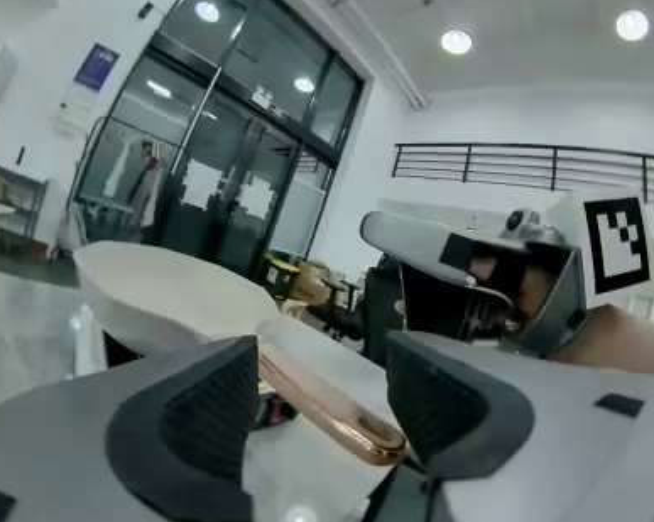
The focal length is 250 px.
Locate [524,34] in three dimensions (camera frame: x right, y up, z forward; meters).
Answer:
(3.344, 3.539, 2.532)

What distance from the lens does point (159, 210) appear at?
260.4cm

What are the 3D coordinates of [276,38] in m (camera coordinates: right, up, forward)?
(-0.767, 3.293, 2.869)

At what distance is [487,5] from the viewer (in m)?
2.363

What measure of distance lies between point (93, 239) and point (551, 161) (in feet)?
20.842

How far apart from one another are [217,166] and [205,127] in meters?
0.514

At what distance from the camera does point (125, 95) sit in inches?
74.75

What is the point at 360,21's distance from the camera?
3.015 m

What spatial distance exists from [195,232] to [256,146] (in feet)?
4.703

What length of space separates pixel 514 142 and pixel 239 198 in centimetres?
463.7

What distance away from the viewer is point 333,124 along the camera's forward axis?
4.215 meters

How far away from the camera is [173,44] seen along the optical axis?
6.426ft

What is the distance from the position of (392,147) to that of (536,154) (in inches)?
110.65

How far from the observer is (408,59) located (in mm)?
3947

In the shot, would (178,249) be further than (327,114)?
No

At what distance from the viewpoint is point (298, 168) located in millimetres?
3971

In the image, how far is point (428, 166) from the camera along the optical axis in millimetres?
4513

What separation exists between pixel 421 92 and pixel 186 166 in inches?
198.81

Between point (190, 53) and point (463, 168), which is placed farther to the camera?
point (463, 168)

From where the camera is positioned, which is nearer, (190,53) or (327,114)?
(190,53)

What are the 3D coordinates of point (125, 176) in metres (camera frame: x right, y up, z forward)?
(-2.107, 0.802, 2.141)
